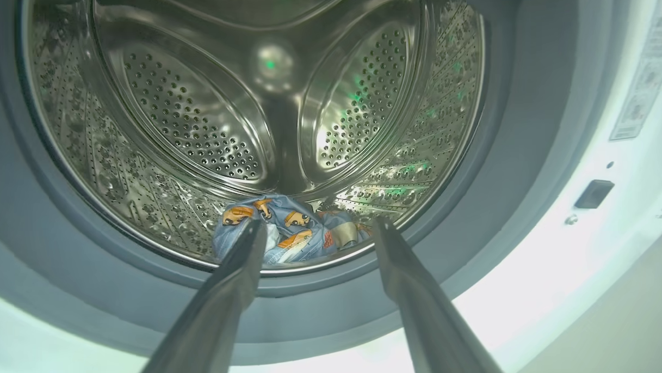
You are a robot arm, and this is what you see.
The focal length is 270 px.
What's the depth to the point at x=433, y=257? around 0.212 m
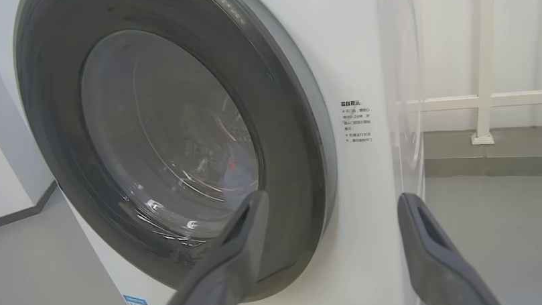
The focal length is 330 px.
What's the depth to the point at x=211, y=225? around 0.513 m
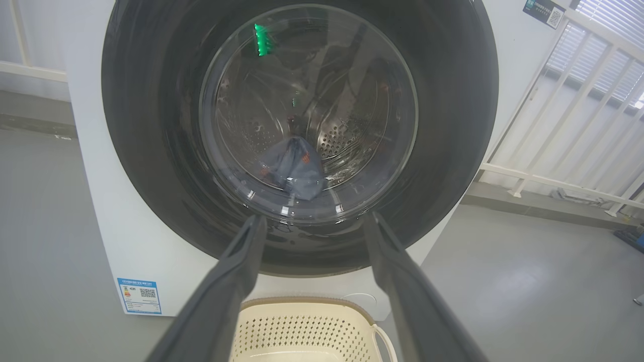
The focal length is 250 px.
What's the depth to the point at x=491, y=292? around 0.780 m
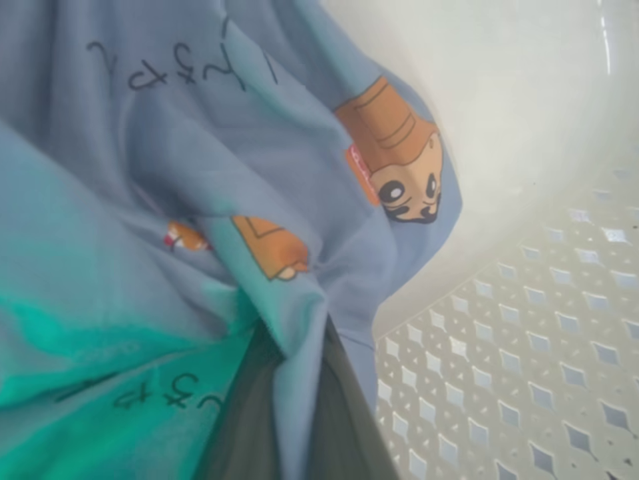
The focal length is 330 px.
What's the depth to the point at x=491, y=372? around 0.131 m
